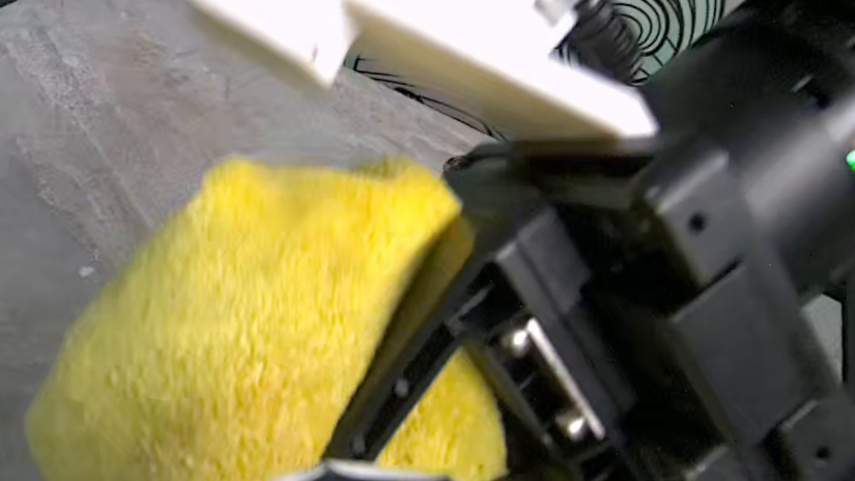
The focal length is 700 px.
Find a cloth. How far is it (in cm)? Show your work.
Pixel: (252, 355)
Edges: (113, 281), (343, 408)
Apparent span = sqrt((343 - 113)^2 + (408 - 281)^2) = 263 px
True span ≈ 5.2 cm
Distance = focal length * true span / apparent span = 700 * 5.2 / 263 = 13.8 cm
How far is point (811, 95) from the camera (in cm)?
13.3
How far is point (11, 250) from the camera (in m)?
0.434
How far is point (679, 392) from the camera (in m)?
0.122
